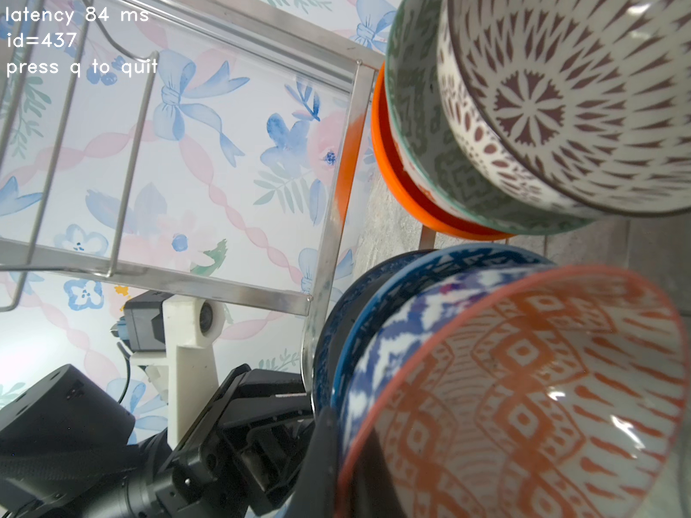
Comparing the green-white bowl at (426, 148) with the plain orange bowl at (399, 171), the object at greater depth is the plain orange bowl.
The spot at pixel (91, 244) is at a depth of 19in.
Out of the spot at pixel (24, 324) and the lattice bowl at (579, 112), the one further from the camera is the spot at pixel (24, 324).
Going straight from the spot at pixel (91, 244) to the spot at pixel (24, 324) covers 6in.
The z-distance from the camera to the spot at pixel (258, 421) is 7in.
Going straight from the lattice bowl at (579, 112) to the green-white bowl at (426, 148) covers 2in.
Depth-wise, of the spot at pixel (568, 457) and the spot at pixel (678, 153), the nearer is the spot at pixel (678, 153).
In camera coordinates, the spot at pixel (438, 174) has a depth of 4in.
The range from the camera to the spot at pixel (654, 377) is 4in.
